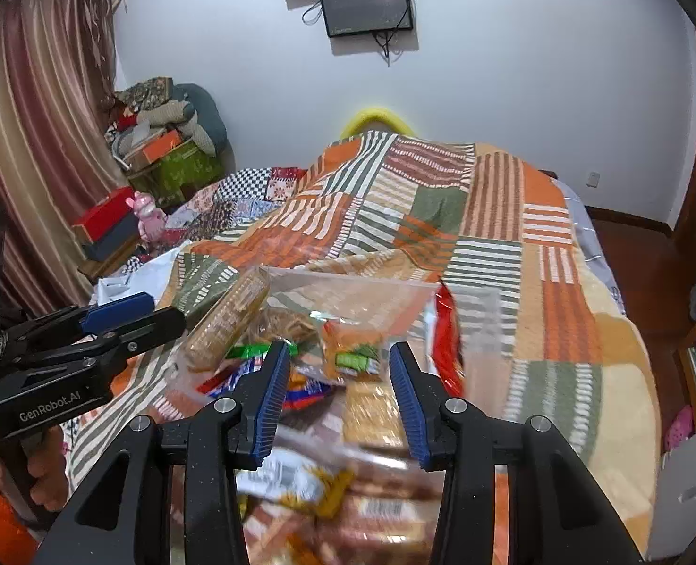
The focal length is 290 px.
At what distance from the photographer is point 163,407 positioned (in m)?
0.25

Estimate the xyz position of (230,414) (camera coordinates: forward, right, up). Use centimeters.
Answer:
(7.1, -3.3, -3.7)

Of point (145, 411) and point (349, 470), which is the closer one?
point (349, 470)

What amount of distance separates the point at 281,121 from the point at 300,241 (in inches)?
49.13

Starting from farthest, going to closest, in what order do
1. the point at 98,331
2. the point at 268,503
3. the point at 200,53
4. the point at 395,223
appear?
1. the point at 200,53
2. the point at 395,223
3. the point at 268,503
4. the point at 98,331

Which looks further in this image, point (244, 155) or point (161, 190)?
point (244, 155)

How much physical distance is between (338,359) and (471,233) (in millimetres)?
395

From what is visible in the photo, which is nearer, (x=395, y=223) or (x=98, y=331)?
(x=98, y=331)

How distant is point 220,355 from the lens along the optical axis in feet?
0.72

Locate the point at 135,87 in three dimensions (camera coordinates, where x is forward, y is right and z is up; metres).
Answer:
(1.179, -1.358, 1.265)

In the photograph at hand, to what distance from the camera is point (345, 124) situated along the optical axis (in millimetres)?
1356

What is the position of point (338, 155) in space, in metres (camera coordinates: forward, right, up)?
(0.705, -0.022, 0.328)

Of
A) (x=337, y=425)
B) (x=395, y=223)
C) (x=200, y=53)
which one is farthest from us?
(x=200, y=53)

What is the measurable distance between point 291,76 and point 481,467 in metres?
1.62

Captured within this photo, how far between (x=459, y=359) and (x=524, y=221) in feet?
1.40

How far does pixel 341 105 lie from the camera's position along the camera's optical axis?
128.1 centimetres

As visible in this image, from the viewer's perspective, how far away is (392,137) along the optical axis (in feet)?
2.09

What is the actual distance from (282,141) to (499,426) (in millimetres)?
1694

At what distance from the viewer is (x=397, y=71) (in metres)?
1.10

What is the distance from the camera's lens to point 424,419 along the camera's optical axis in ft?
0.24

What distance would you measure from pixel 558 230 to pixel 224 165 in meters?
1.82

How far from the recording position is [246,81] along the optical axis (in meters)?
1.24

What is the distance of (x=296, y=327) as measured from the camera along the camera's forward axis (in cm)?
27.7
